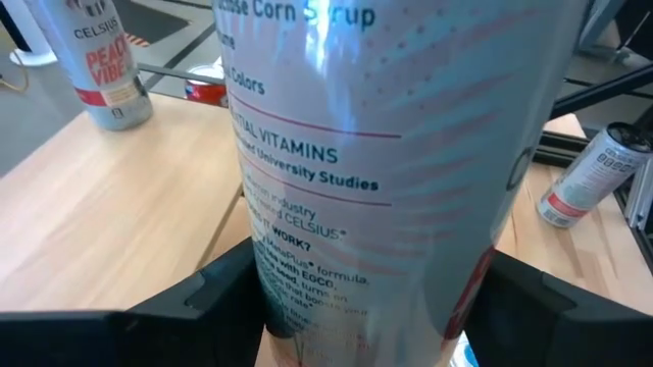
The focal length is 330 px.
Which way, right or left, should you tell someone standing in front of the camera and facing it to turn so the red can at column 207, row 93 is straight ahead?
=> right
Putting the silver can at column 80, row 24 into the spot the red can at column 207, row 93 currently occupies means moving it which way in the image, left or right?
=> right
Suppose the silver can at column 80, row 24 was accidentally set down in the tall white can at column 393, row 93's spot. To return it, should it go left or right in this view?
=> left
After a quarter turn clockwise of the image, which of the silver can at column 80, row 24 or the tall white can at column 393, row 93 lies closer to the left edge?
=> the tall white can
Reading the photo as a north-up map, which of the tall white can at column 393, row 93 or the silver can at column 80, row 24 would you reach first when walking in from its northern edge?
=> the silver can
